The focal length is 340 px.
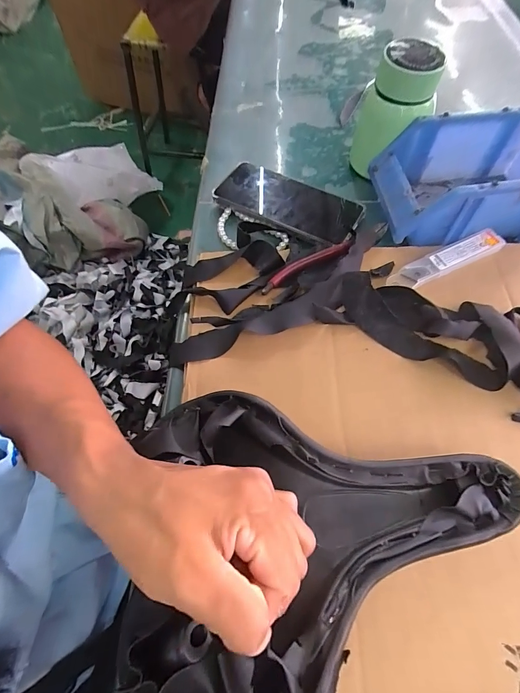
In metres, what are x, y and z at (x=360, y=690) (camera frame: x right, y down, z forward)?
(0.058, 0.197, 0.196)

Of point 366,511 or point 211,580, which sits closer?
point 211,580

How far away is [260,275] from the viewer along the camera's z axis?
329mm

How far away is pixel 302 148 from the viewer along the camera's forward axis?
18.37 inches

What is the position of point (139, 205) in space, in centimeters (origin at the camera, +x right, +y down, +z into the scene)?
(-56.4, -66.1, 160.2)

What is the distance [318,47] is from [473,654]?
852 millimetres

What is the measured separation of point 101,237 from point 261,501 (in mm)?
1209

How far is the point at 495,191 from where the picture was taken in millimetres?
306

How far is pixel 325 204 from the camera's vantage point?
1.276ft

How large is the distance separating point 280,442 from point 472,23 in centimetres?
95.0

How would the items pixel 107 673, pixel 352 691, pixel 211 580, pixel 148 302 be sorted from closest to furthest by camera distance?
pixel 211 580
pixel 352 691
pixel 107 673
pixel 148 302

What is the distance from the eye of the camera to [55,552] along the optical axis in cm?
31.4

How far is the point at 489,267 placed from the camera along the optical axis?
13.46 inches

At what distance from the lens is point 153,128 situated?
79.64 inches

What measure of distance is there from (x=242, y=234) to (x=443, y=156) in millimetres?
259

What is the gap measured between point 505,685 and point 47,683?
351 mm

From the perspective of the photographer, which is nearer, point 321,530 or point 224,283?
point 321,530

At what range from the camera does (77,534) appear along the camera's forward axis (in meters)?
0.34

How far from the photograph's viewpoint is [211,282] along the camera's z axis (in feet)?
1.11

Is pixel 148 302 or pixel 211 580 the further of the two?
pixel 148 302

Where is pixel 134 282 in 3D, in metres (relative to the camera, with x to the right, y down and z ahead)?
(-0.436, -0.221, 1.186)

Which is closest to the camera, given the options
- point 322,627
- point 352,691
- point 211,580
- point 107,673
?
point 211,580

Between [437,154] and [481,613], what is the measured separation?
1.420ft
